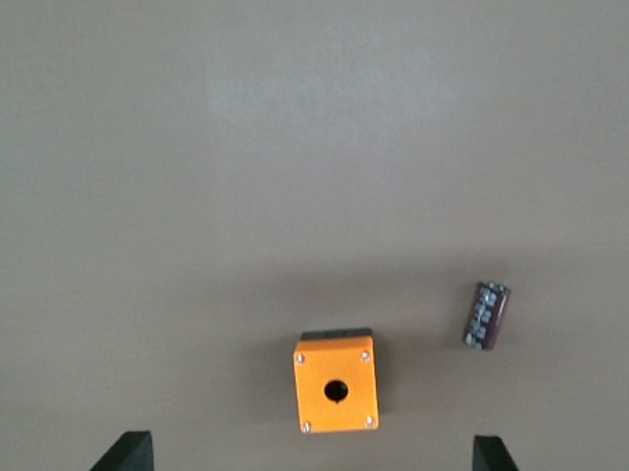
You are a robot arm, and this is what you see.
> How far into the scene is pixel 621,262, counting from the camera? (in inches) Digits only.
20.2
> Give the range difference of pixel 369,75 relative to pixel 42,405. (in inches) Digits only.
-3.2
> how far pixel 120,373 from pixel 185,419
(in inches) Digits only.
3.3
